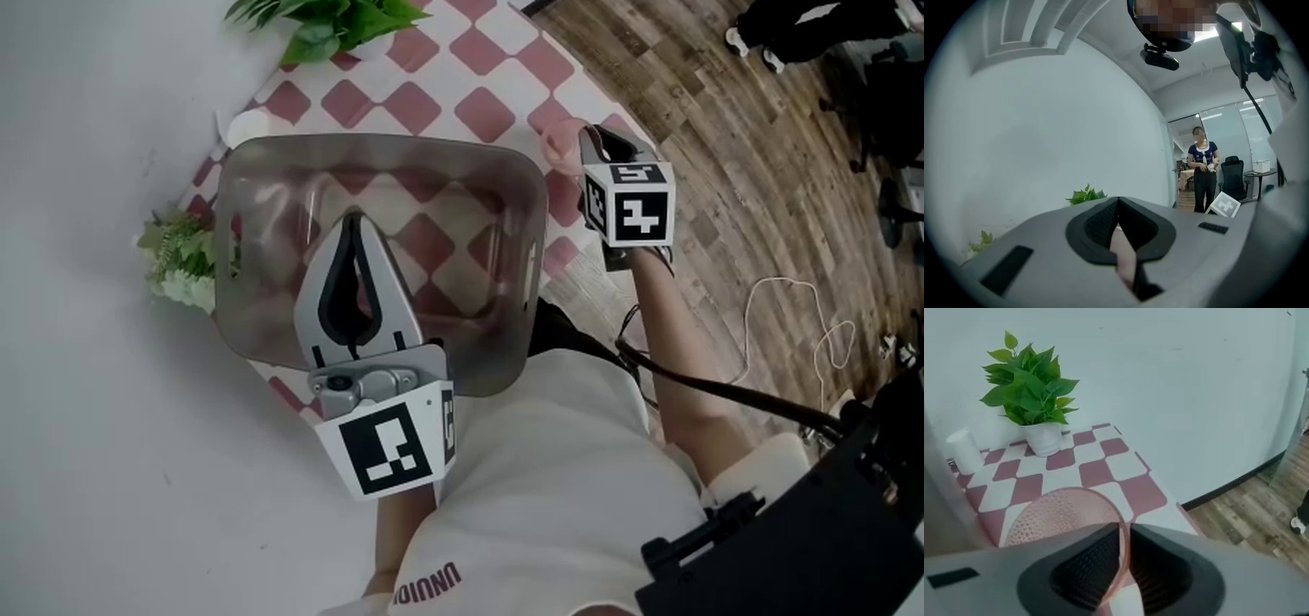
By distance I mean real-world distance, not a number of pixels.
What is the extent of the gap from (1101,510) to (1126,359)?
0.484m

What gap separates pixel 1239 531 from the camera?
85.9 cm

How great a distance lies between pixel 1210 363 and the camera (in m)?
0.529

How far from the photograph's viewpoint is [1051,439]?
378mm

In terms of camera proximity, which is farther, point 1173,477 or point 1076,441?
point 1173,477

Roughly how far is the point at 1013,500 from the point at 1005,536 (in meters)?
0.077

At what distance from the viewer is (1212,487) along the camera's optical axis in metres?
1.003

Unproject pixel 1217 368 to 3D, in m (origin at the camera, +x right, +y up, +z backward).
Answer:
(0.434, 0.395, -0.548)

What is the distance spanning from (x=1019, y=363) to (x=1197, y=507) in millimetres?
1226

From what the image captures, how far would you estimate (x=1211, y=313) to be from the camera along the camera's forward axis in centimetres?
40.7

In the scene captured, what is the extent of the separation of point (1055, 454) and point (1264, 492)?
5.105 feet

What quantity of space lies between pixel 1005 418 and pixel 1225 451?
1080 millimetres

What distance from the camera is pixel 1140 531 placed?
94 mm

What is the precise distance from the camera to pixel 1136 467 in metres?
0.339

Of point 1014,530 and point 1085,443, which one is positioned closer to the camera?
point 1014,530

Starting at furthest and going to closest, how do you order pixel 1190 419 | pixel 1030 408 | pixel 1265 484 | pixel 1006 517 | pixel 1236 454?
pixel 1265 484
pixel 1236 454
pixel 1190 419
pixel 1030 408
pixel 1006 517

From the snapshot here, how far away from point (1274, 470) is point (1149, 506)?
178.4cm

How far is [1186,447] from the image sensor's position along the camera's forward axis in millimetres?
725

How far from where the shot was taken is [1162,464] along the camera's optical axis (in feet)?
2.400

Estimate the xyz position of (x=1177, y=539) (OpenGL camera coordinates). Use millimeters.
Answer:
(31, -42, -79)

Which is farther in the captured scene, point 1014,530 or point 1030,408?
point 1030,408

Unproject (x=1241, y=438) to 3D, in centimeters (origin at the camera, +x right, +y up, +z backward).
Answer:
(78.3, 13.6, -84.6)

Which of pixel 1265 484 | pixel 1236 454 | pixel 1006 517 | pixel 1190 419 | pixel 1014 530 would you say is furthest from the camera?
pixel 1265 484
